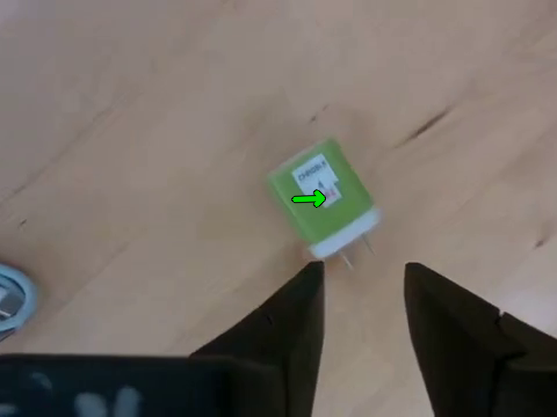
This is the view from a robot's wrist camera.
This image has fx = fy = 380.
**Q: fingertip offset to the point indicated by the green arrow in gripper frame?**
9 mm to the left, 15 mm up and 29 mm forward, relative to the hand.

